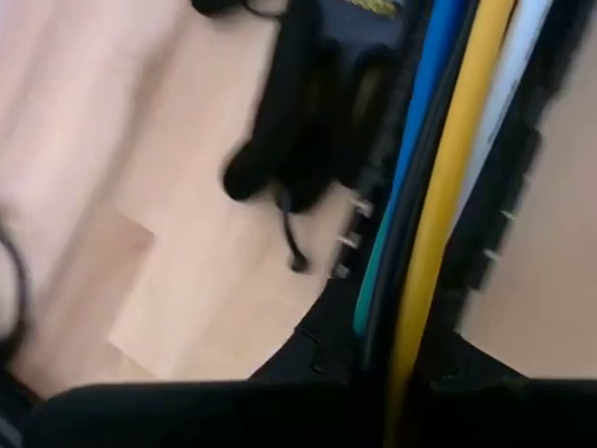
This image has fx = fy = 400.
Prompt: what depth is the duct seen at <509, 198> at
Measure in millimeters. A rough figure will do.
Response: 165 millimeters

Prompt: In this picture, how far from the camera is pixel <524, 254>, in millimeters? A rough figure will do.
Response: 163 millimeters

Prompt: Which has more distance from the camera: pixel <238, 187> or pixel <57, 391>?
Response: Pixel <57, 391>

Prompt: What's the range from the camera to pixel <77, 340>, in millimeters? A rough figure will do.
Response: 235 millimeters

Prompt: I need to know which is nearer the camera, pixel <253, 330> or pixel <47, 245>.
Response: Pixel <253, 330>

